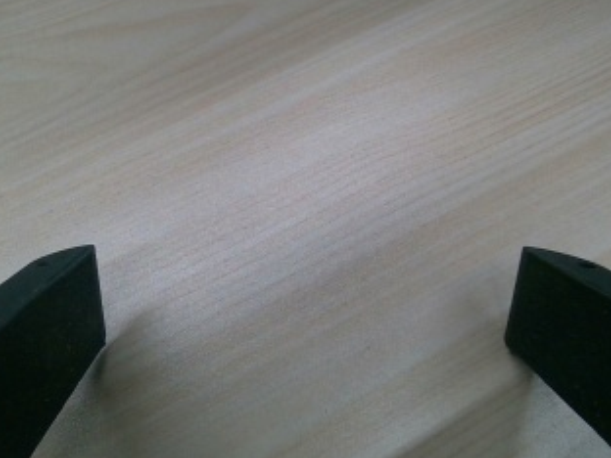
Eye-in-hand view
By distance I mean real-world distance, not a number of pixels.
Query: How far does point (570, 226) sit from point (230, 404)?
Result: 5 in
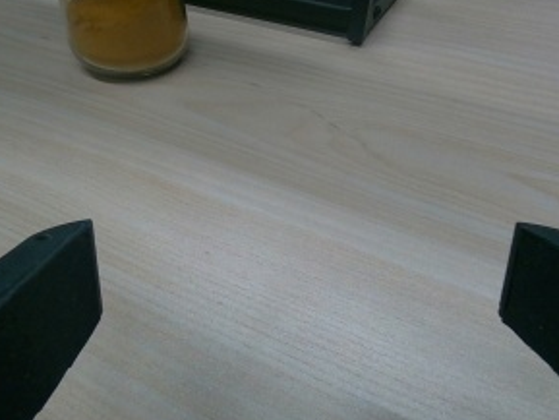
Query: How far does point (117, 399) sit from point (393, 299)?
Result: 4 in
